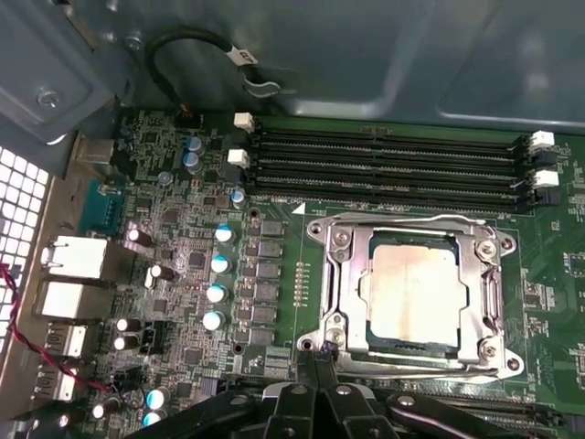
Measured from the camera, pixel [225, 58] is 16.4 centimetres away.
Measured from the camera, pixel [538, 226] is 18.1 centimetres away.
Measured from the camera, pixel [17, 172] is 14.0 centimetres away.
Measured from the camera, pixel [474, 225] is 17.9 centimetres away.
